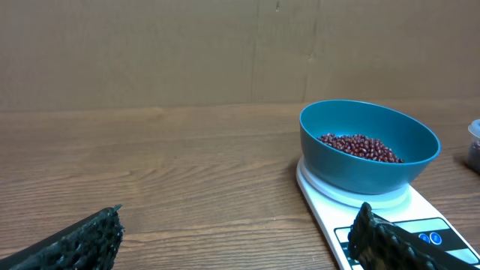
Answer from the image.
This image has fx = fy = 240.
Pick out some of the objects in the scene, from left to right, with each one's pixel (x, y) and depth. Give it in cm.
1. white kitchen scale: [335, 209]; 29.3 cm
2. blue plastic bowl: [412, 141]; 32.7 cm

